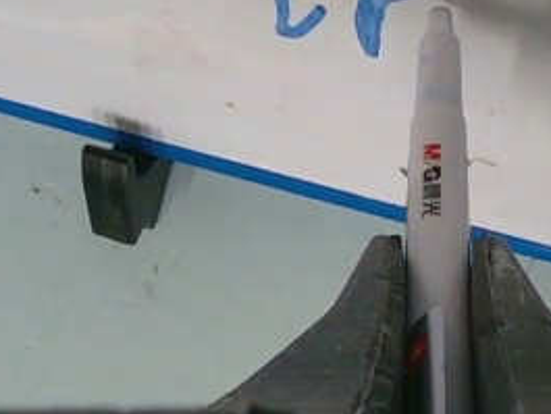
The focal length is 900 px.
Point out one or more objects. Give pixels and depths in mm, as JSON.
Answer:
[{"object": "white marker", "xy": [435, 150], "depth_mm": 144}]

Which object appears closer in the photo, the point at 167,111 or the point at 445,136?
the point at 445,136

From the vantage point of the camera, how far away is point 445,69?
15.6cm

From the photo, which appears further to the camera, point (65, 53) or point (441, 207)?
point (65, 53)

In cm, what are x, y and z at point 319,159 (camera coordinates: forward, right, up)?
(23.4, 1.2, 1.2)

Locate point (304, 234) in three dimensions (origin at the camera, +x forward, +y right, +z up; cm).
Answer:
(26.3, 0.9, -0.8)

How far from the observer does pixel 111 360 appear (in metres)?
0.281

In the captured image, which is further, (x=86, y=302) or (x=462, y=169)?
(x=86, y=302)

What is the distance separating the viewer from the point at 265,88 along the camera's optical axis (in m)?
0.221

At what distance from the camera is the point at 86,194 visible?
256 mm

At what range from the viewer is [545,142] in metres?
0.199

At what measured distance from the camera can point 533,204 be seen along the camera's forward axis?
21.5 centimetres

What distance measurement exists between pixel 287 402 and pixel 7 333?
22.3 cm

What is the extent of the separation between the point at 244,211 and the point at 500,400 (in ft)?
0.623

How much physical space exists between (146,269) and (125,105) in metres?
0.055

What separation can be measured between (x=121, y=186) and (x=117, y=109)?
21 mm

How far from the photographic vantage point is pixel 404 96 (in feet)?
0.672

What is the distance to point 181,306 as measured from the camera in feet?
0.899
